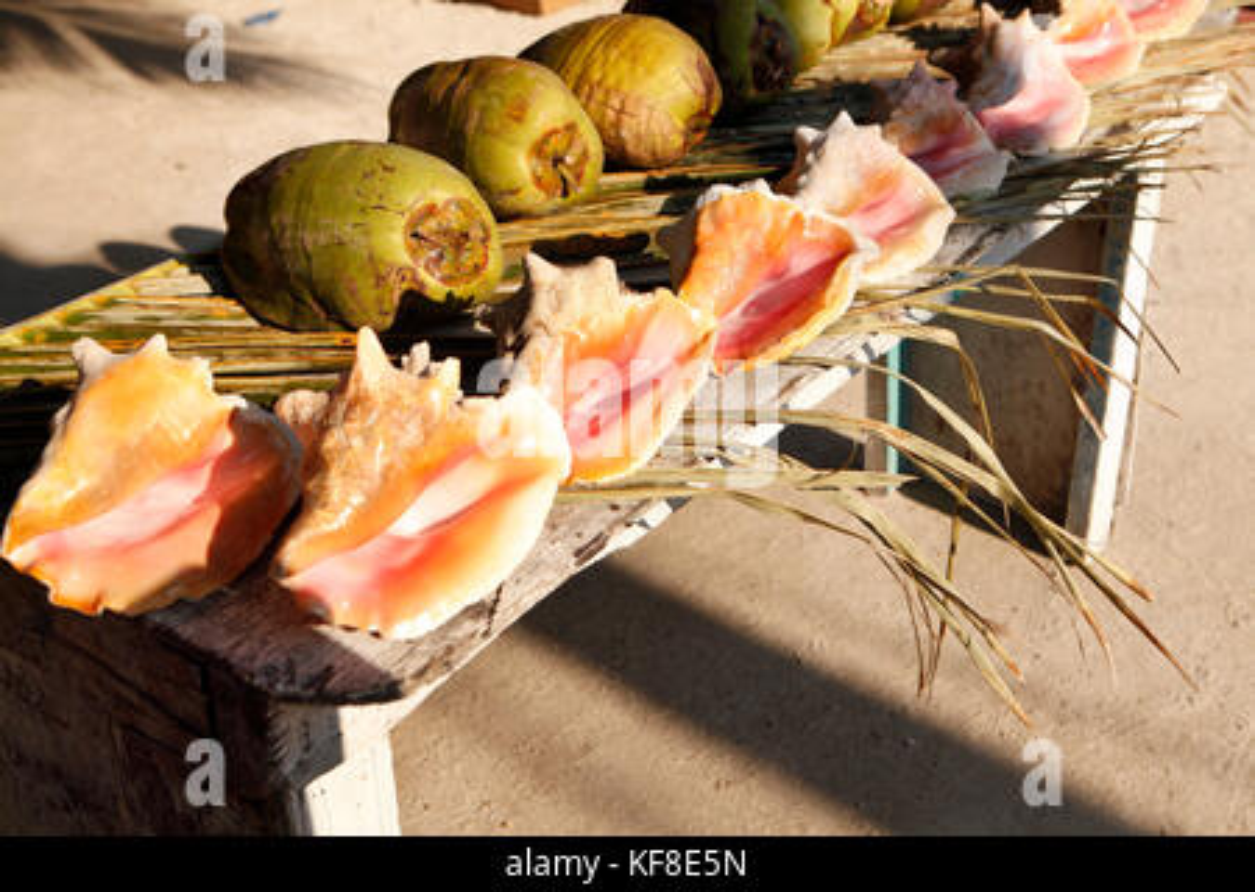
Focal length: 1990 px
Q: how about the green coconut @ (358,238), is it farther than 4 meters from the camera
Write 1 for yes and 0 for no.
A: 0
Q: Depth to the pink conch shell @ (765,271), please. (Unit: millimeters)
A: The pink conch shell @ (765,271) sits about 1592 millimeters away.
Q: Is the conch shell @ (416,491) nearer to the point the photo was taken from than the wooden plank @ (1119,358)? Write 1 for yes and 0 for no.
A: 1
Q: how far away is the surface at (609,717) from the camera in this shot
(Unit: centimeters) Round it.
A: Looks like 239 centimeters.
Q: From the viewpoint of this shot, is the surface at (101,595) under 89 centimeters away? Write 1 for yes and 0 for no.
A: 0
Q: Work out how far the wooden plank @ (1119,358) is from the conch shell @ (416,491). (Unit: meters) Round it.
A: Straight line: 1.50 meters.
